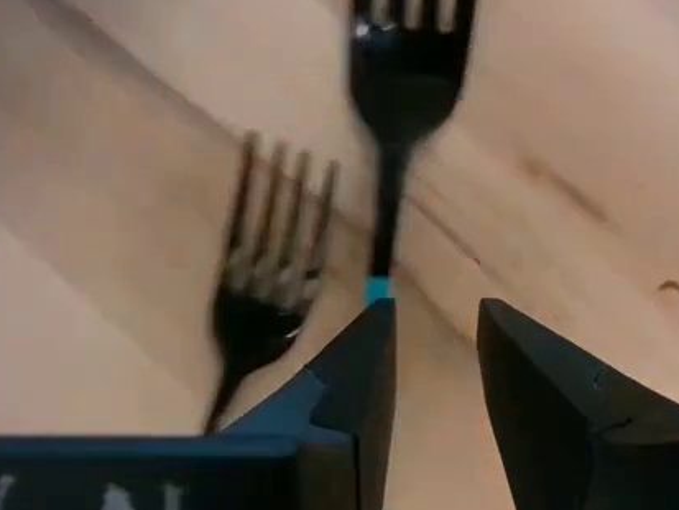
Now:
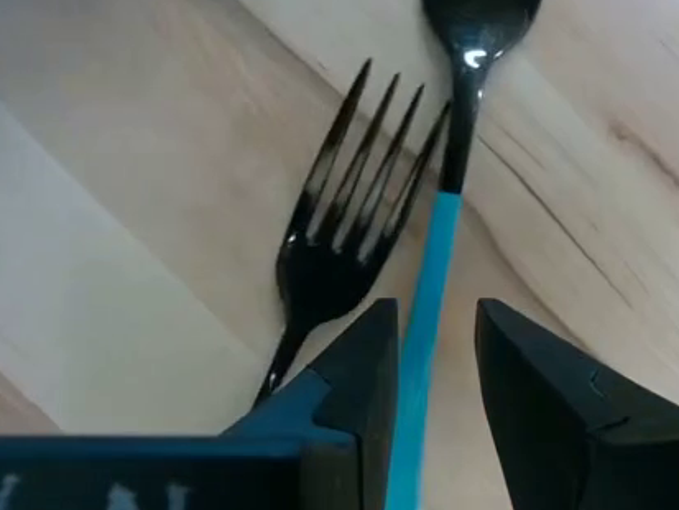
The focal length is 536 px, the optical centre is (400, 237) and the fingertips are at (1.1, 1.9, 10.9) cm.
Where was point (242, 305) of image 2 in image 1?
[181, 351]
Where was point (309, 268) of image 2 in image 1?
[244, 312]
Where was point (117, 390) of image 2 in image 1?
[75, 429]
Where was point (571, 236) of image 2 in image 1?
[492, 275]
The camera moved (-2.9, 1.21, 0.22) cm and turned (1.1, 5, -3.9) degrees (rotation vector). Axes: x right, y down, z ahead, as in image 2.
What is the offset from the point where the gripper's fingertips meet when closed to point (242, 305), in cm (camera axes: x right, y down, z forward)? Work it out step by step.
In image 1: (181, 351)
Lens distortion: small
Without the rotation = (181, 351) rotated by (-1.1, -5, 3.9) degrees = (115, 349)
Disparity in x = 115 - 242 = -127 px
Pixels from centre = 115 - 400 = -285 px
Depth = (focal length × move right - pixels from centre × move ahead) / disparity = (536 × (-2.9) - (-285) × 0.22) / (-127) = (-1554.4 - (-62.7)) / (-127) = -1491.7 / (-127) = 11.7 cm
Right of the camera = (x - centre x) × depth / focal length = (242 - 400) × 11.7 / 536 = -3.4 cm
Down from the camera = (y - centre y) × depth / focal length = (305 - 237) × 11.7 / 536 = 1.5 cm
Offset = (right, down, depth) - fingertips = (-3.4, 1.5, 11.7) - (1.1, 1.9, 10.9) = (-4.5, -0.4, 0.8) cm
Would the fingertips close on that exact spot? maybe
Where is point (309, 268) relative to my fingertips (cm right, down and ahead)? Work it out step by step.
In image 1: (244, 312)
Lens distortion: small
Without the rotation = (244, 312) rotated by (-1.1, -5, 3.9) degrees = (186, 312)
Disparity in x = 186 - 309 = -123 px
Pixels from centre = 186 - 400 = -214 px
Depth = (focal length × move right - pixels from centre × move ahead) / disparity = (536 × (-2.9) - (-214) × 0.22) / (-123) = (-1554.4 - (-47.08)) / (-123) = -1507.32 / (-123) = 12.3 cm
Right of the camera = (x - centre x) × depth / focal length = (309 - 400) × 12.3 / 536 = -2.1 cm
Down from the camera = (y - centre y) × depth / focal length = (268 - 237) × 12.3 / 536 = 0.7 cm
Offset = (right, down, depth) - fingertips = (-2.1, 0.7, 12.3) - (1.1, 1.9, 10.9) = (-3.2, -1.2, 1.4) cm
Would the fingertips close on that exact spot? no
